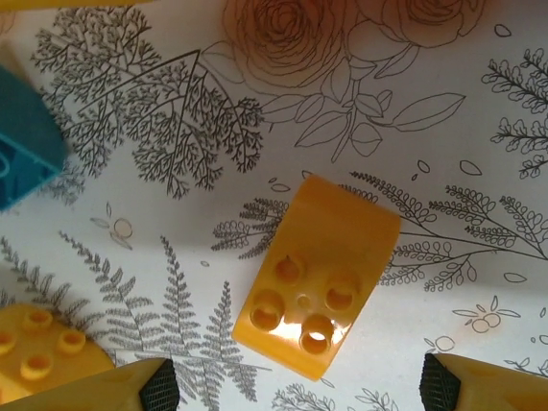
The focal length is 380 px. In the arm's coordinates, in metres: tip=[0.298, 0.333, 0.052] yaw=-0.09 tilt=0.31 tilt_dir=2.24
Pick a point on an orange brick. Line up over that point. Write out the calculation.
Orange brick: at (316, 278)
Where the gripper would land: (310, 341)
Offset right in the picture ~ 0.001 m
Offset up in the picture ~ 0.018 m
Picture right, in the arm's axes = (cos(yaw), sin(yaw)) = (cos(-0.09), sin(-0.09)) = (0.996, -0.090)
Picture up, in the arm's axes = (-sin(yaw), cos(yaw)) = (0.090, 0.996)
Move = offset right * picture right + offset up * picture up = 0.001 * (0.996, -0.090) + 0.018 * (0.090, 0.996) = (0.003, 0.018) m
Target = tip + move = (0.298, 0.333) + (0.003, 0.018) = (0.301, 0.351) m
Length of the move = sqrt(0.003**2 + 0.018**2) = 0.018 m
Lined up before the move (within 0.02 m)? 0.018 < 0.02, so yes
